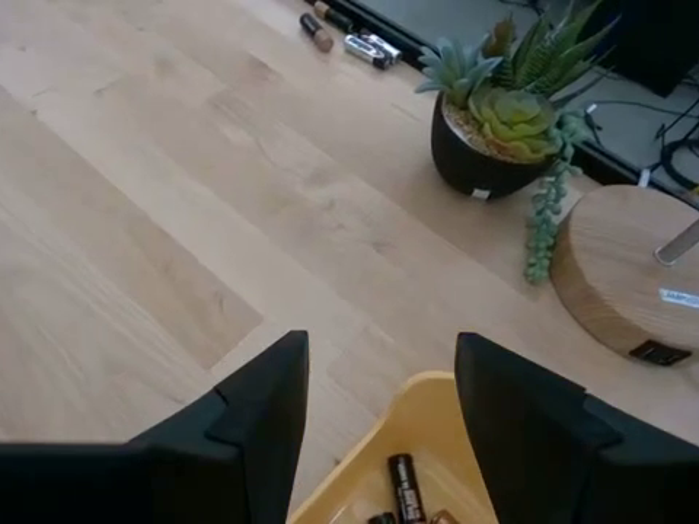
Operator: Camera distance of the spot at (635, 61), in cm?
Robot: 210.2
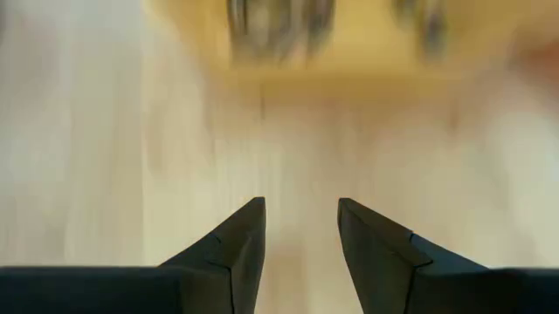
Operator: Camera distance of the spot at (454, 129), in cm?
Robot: 19.0
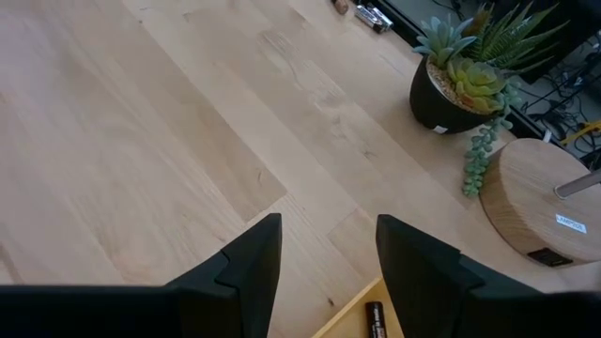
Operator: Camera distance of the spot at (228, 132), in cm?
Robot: 29.2
